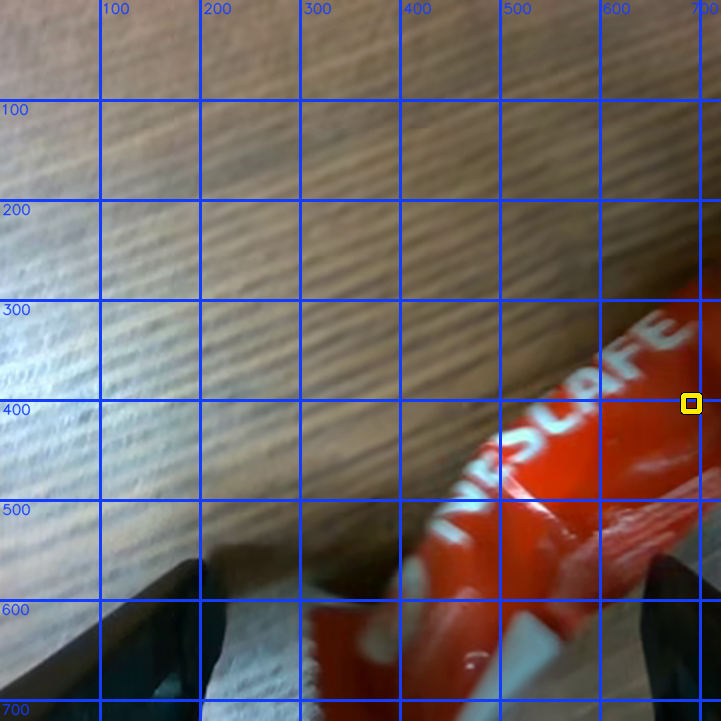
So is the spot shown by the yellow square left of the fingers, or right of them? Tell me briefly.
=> Right for the spot shown by the yellow square.
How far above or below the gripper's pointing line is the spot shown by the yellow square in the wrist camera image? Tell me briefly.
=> I'd say 2.6cm up.
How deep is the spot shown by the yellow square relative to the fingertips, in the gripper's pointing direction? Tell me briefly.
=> The spot shown by the yellow square: 1.0cm.
